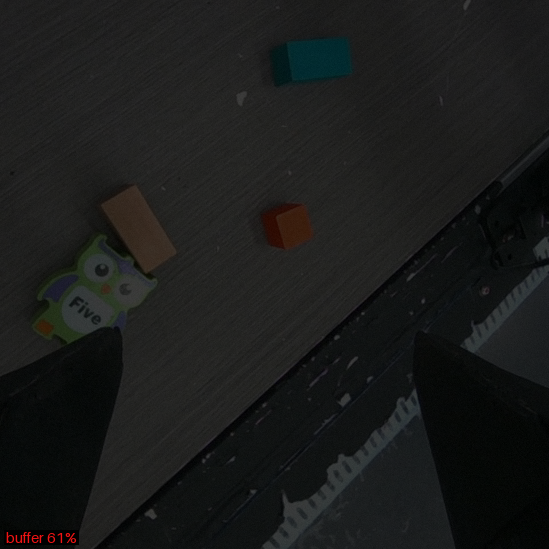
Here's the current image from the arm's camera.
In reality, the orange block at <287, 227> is three centimetres wide.
